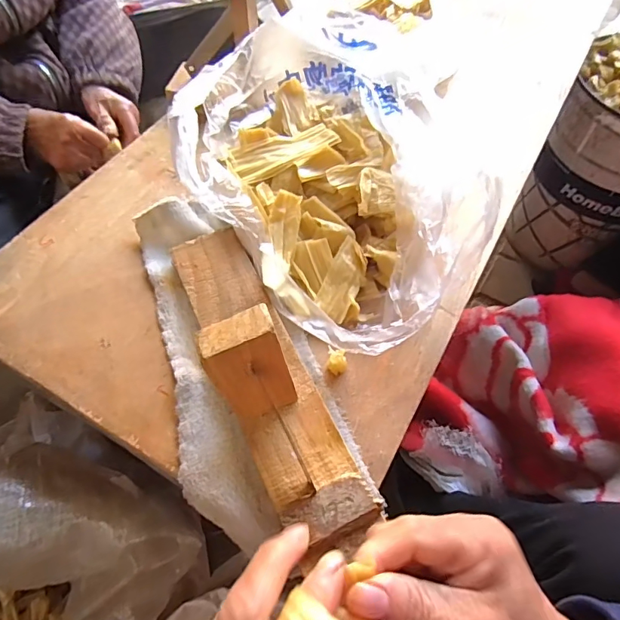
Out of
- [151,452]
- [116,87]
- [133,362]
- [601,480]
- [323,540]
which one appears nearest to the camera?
[323,540]

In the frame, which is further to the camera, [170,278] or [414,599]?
[170,278]

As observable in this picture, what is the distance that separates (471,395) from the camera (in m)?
0.765

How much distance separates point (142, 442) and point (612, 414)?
1.792ft

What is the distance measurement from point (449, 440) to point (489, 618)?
0.493 meters

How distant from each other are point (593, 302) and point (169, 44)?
2.564 feet

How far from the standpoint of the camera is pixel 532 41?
0.641 metres

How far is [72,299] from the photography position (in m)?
0.406

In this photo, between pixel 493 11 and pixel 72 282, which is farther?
pixel 493 11

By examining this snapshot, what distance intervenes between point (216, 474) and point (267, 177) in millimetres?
251

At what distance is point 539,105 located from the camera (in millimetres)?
564

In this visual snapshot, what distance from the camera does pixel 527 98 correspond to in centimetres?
57.5

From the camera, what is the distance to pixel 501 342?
2.353ft

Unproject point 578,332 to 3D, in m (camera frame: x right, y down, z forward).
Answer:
(0.385, 0.032, 0.673)

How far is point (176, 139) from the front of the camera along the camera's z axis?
31.0cm

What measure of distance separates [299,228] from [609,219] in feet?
2.381

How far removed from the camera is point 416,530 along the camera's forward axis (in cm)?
22.1

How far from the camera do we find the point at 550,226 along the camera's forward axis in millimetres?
937

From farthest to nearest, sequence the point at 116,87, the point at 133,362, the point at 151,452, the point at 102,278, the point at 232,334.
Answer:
the point at 116,87, the point at 102,278, the point at 133,362, the point at 151,452, the point at 232,334

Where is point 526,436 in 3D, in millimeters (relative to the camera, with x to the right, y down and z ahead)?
(323, 189, 701)

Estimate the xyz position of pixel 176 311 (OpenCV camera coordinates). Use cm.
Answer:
(-11.1, 0.2, 39.0)

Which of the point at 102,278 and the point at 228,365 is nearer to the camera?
the point at 228,365

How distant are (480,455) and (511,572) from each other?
485 millimetres
